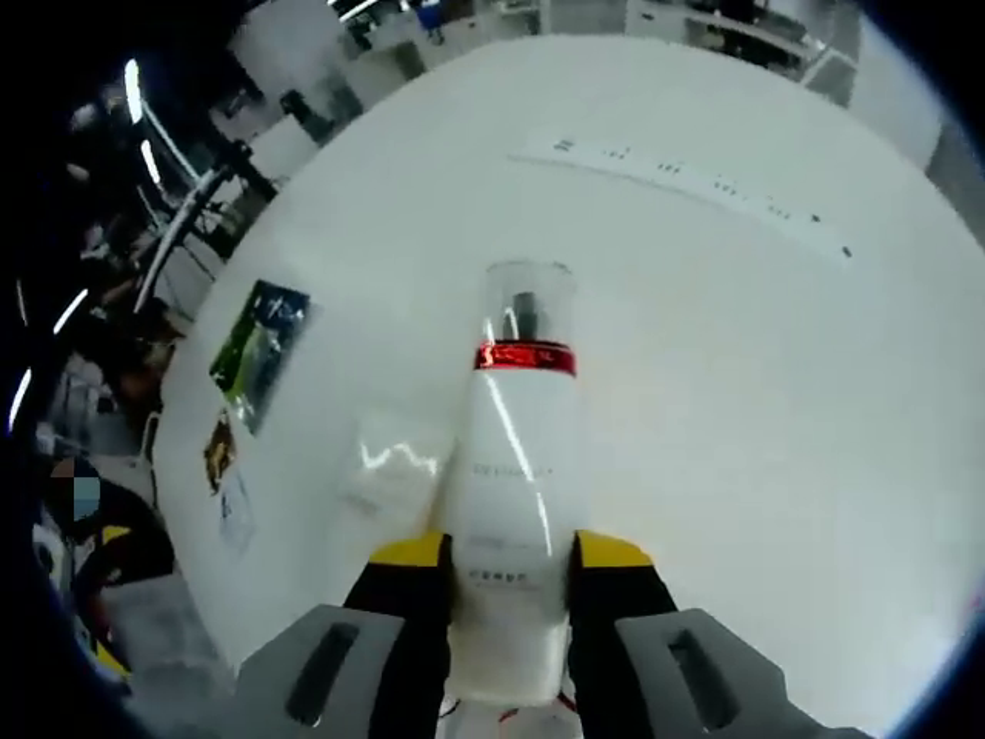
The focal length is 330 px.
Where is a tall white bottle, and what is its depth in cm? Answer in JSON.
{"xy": [517, 507], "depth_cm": 9.3}
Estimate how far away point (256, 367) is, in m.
0.215
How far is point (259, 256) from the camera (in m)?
0.302
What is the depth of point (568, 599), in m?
0.084
